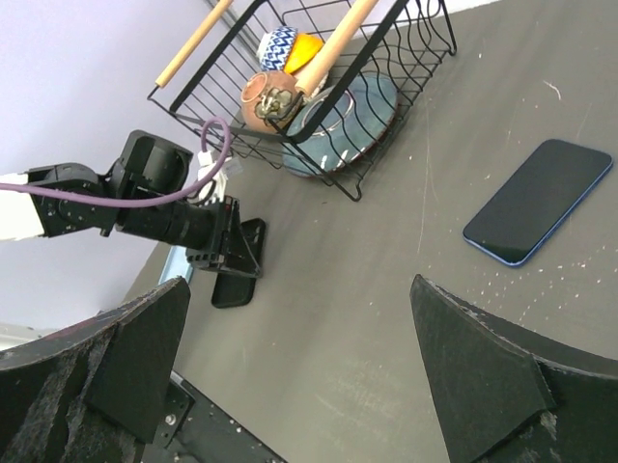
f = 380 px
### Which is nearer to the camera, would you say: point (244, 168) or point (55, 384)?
point (55, 384)

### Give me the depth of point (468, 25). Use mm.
584

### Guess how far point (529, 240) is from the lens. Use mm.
363

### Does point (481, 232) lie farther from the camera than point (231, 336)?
no

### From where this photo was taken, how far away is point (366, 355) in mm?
410

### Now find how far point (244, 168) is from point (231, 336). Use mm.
351

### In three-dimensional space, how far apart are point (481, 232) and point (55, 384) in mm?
398

